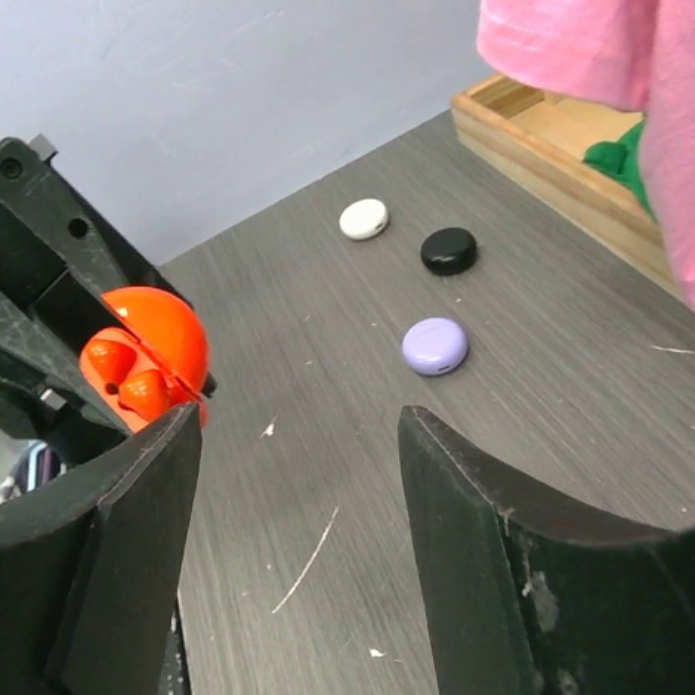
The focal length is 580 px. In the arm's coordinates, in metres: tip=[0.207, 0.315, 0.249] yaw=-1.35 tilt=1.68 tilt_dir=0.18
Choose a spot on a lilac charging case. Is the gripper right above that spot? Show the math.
Lilac charging case: at (435, 346)
Where the gripper would land: (454, 685)
Gap right in the picture ≈ 0.030 m (as if seen from straight overhead; perspective puts the point's pixel left of the landing spot)
Gap up in the picture ≈ 0.217 m
Picture right, in the arm's axes = (cos(yaw), sin(yaw)) = (cos(-1.35), sin(-1.35)) = (0.219, -0.976)
Picture up, in the arm's axes = (-sin(yaw), cos(yaw)) = (0.976, 0.219)
Move = gap right × picture right + gap up × picture up = 0.030 × (0.219, -0.976) + 0.217 × (0.976, 0.219) = (0.218, 0.018) m
Goal = tip + move = (0.207, 0.315) + (0.218, 0.018) = (0.425, 0.333) m
Distance to move = √(0.218² + 0.018²) = 0.219 m
Lined up (within 0.02 m)? 0.219 ≥ 0.02, so no
